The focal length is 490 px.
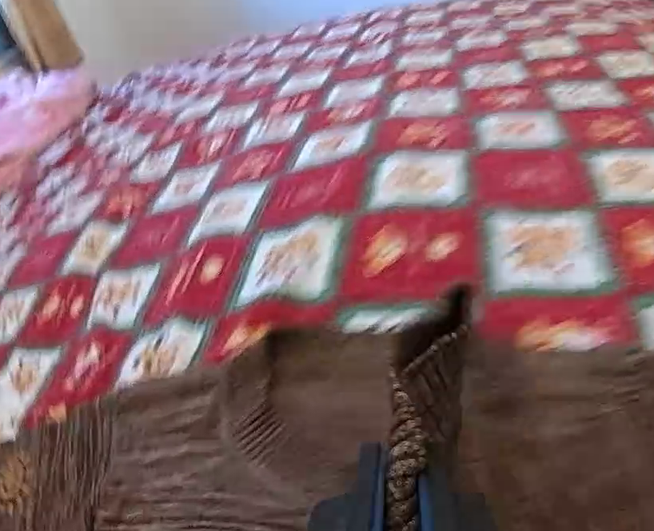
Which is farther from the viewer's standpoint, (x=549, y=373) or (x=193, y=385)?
(x=193, y=385)

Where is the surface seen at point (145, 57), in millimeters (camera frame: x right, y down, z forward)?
(-871, -994, 2077)

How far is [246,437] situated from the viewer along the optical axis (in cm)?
25.7

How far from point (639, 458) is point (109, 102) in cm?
137.7

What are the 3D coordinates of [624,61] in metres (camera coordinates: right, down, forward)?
(0.389, -0.298, 0.543)

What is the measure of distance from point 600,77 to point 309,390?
525 mm

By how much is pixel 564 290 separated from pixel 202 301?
10.43 inches

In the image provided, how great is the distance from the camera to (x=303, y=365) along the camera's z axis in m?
0.288

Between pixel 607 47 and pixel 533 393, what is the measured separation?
616 millimetres

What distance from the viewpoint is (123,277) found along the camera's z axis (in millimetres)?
466

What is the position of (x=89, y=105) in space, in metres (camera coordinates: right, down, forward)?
(-0.698, -0.479, 1.266)

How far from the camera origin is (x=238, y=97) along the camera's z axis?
0.792 metres

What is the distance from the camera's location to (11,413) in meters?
0.366

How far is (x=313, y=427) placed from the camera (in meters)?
0.254

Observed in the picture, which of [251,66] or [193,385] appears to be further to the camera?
[251,66]

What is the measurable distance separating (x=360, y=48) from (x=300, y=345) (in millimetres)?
718

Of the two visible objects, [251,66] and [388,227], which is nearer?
[388,227]

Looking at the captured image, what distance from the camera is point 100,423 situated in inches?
11.87

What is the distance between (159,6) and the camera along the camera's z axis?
1.919 meters

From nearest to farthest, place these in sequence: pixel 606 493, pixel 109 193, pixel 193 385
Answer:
1. pixel 606 493
2. pixel 193 385
3. pixel 109 193

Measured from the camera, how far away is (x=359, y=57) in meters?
0.799

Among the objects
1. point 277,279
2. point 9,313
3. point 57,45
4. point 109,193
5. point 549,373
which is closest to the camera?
point 549,373

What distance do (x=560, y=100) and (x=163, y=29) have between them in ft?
6.642
